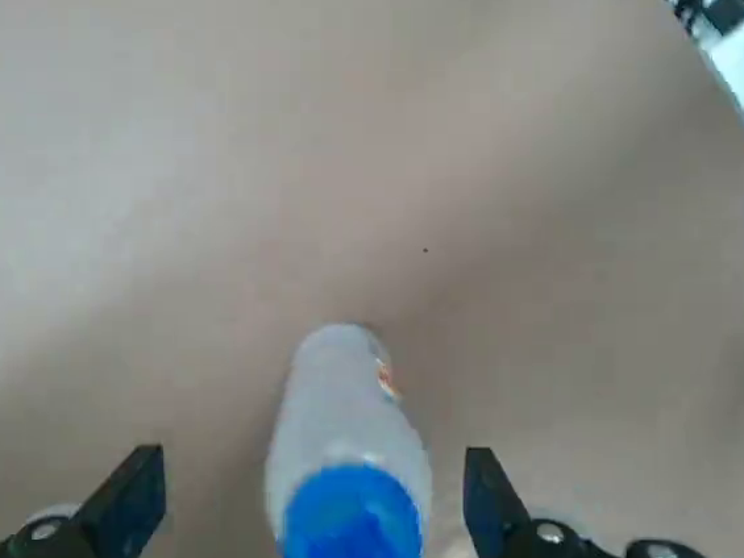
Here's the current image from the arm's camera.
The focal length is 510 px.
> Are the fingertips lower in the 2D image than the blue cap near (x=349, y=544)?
No.
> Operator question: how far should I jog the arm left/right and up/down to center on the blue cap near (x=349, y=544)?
10 millimetres to the right, then 46 millimetres down.
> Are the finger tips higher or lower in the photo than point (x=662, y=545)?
Higher.
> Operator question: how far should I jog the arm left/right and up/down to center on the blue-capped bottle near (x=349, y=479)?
9 millimetres to the right, then 32 millimetres down.
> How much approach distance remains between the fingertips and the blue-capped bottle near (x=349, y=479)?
45 millimetres.
